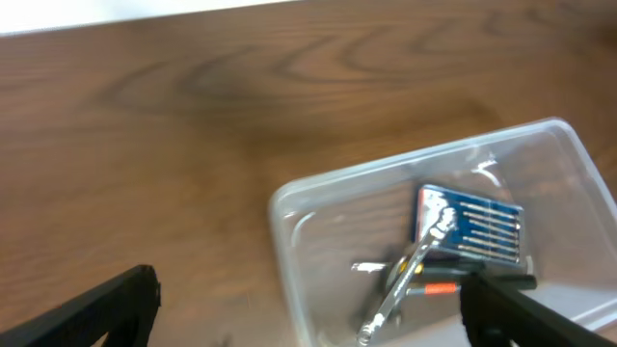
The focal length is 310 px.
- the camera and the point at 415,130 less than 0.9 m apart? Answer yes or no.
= yes
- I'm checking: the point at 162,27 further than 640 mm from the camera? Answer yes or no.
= no
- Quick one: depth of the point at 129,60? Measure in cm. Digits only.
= 37
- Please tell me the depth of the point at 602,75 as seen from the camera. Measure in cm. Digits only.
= 48
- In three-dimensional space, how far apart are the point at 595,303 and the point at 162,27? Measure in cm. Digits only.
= 55
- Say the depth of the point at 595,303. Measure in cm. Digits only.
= 29
